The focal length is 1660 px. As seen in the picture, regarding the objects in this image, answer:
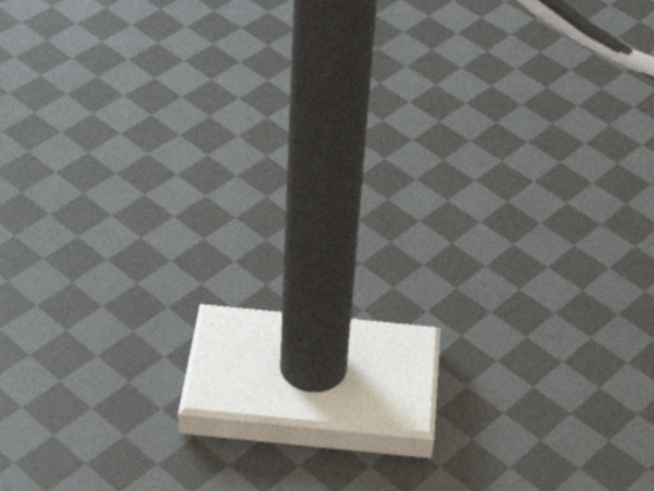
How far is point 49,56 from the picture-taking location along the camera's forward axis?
78.7 centimetres

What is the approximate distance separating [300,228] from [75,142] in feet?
0.68

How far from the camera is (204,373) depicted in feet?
2.08

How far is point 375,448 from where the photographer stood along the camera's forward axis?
62.5 centimetres

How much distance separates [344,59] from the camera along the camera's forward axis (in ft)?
1.69

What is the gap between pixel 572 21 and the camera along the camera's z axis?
51.0 centimetres

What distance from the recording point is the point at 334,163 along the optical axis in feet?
1.79

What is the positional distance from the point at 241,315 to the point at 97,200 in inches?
4.06

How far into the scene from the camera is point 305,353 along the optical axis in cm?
61.4

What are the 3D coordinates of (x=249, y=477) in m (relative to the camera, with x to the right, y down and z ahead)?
(-0.029, 0.086, 0.619)

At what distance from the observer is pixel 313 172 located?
55.0 centimetres

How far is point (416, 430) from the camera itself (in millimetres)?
619

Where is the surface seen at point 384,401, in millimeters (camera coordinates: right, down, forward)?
(22, 59, 628)

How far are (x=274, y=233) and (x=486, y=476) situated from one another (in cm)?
15.1

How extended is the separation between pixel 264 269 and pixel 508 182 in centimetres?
12.2

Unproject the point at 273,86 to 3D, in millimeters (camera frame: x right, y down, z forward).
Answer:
(-25, -75, 779)
